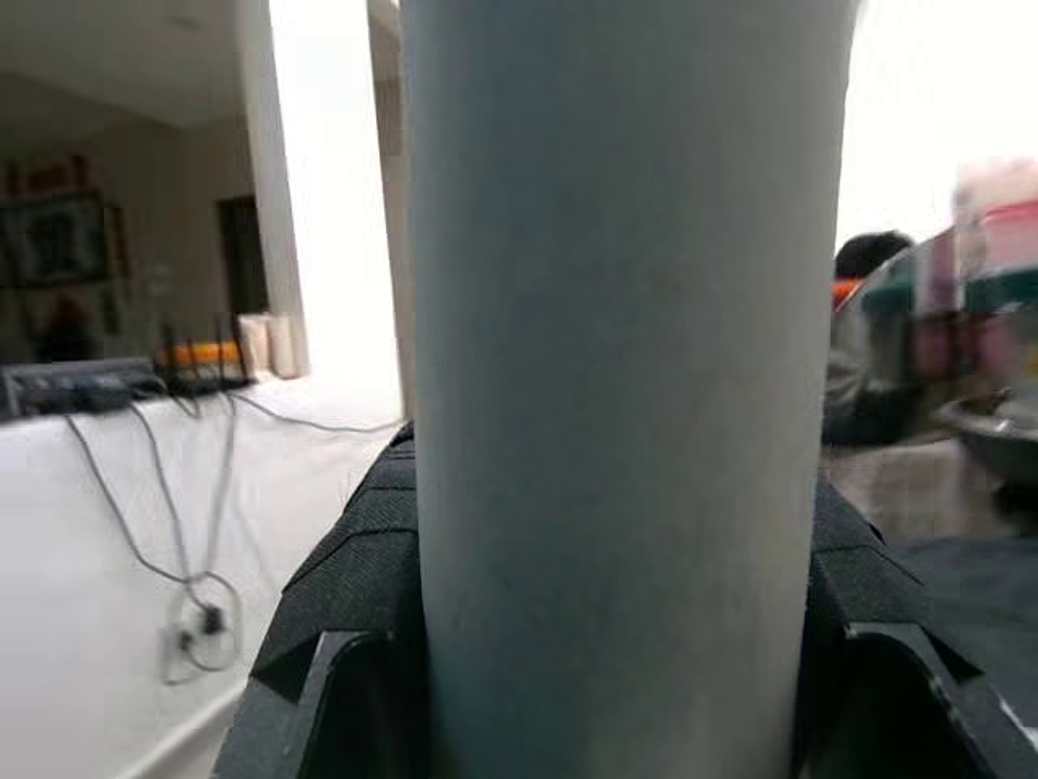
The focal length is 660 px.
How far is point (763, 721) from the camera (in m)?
0.06
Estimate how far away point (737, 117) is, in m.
0.06
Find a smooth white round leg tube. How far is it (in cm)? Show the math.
Pixel: (625, 161)
Endpoints: (419, 389), (821, 389)
Apparent size = 821 - 419 = 402 px
True size ≈ 3.6 cm
Depth = focal length · true size / apparent size = 660 · 3.6 / 402 = 5.9 cm
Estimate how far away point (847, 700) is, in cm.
6.1
